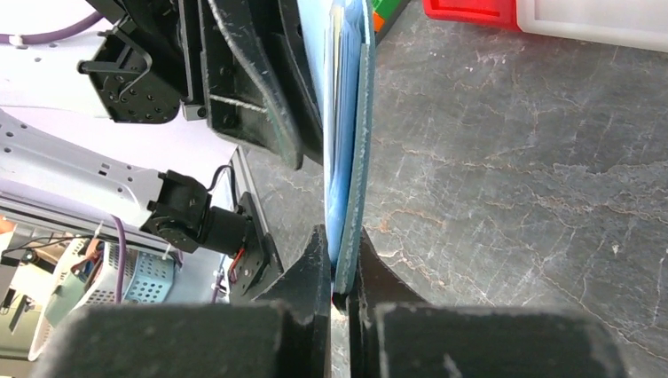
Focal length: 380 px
[request] What's the z-distance of the surface at (3, 247) from the camera?
(1) 75.6 cm
(2) 37.0 cm
[reply] 1
[request] From the camera, how far is the surface at (504, 268)?
(1) 58.9 cm
(2) 94.8 cm
(3) 22.8 cm
(4) 36.6 cm
[reply] 3
[request] Compute the depth of the surface at (333, 81) in camera coordinates.
(1) 5.6 cm
(2) 9.5 cm
[reply] 2
[request] Figure out whether the surface at (606, 269) or the surface at (60, 43) is nearer the camera.
(1) the surface at (60, 43)
(2) the surface at (606, 269)
[reply] 2
